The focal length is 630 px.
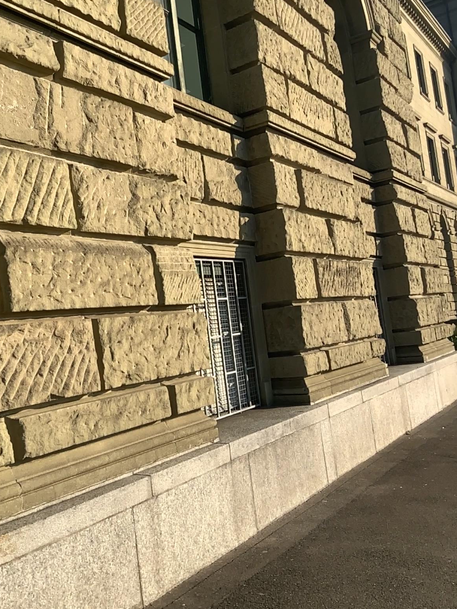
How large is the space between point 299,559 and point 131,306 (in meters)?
1.97

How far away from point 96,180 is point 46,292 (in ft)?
3.10

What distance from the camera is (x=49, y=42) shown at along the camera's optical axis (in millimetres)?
3890

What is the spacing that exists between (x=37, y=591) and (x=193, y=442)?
1.66m

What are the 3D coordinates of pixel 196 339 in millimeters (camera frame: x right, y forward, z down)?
(-245, 4792, 264)

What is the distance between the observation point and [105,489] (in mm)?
3639

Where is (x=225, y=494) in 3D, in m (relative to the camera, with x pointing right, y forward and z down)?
(-0.02, 4.53, 1.36)

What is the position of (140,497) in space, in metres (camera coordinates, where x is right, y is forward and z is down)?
(-0.53, 3.80, 1.16)

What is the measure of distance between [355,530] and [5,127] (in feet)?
11.5

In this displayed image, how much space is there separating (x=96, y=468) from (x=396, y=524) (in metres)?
2.18

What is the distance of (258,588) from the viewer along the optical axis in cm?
378

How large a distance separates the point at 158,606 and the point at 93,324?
165 cm

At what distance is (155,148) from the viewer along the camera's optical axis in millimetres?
4815

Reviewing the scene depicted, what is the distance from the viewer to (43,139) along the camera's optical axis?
3.76 metres

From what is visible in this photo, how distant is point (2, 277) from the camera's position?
3.32 m

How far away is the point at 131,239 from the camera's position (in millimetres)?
4289

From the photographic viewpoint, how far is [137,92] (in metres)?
4.68

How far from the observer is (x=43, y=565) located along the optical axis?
3145mm
